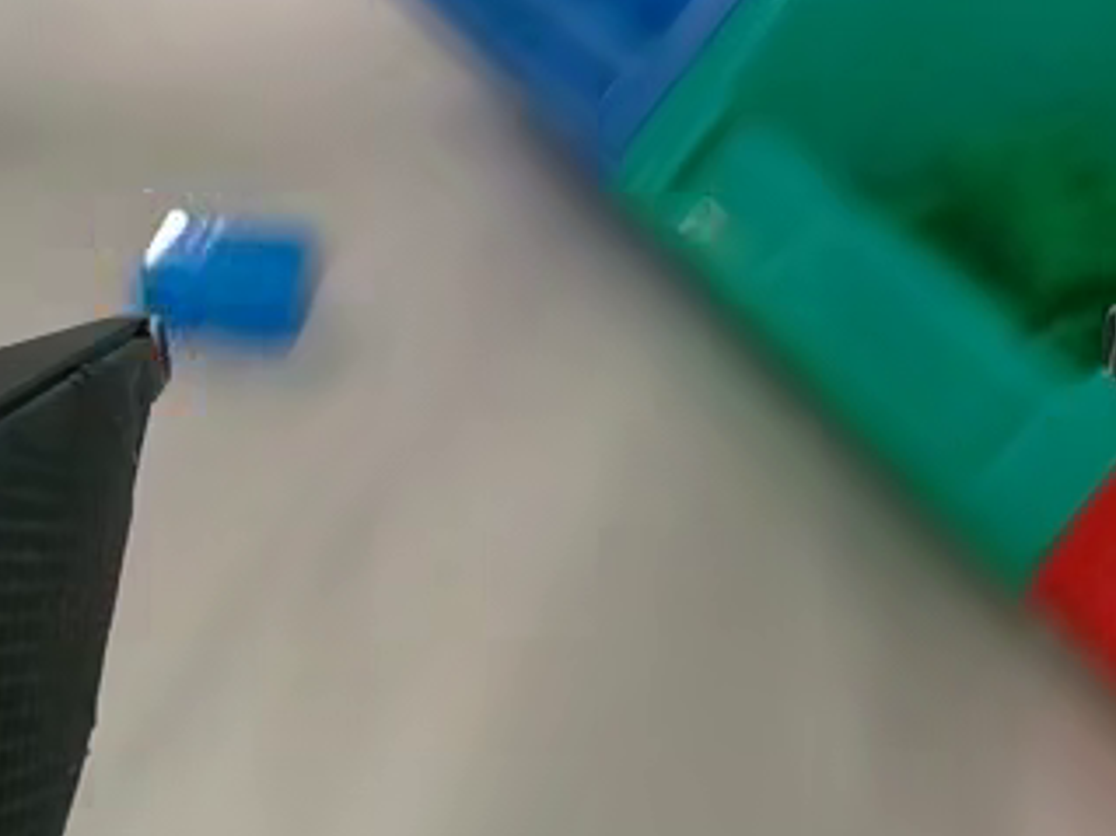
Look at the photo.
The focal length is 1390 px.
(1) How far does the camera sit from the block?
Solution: 264 millimeters
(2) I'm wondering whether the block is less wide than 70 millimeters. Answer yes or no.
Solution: yes
